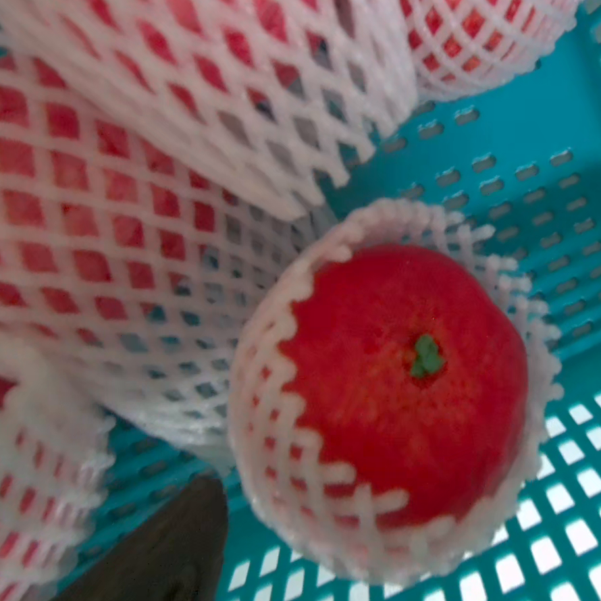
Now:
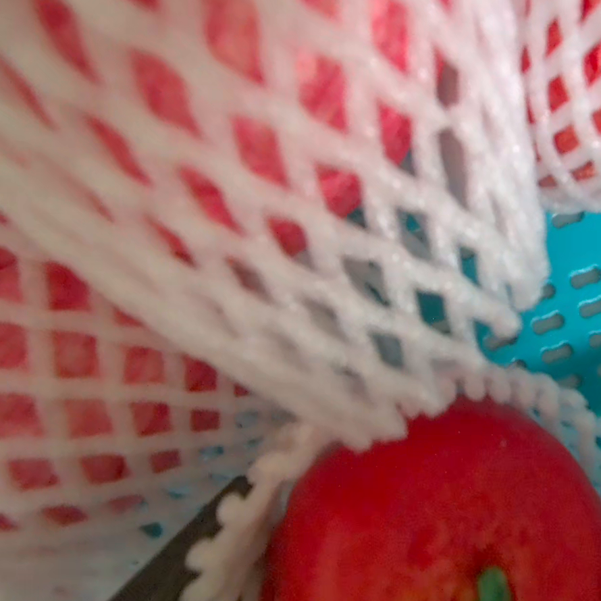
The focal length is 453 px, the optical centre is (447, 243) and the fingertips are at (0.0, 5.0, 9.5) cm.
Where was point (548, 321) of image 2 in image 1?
[457, 199]
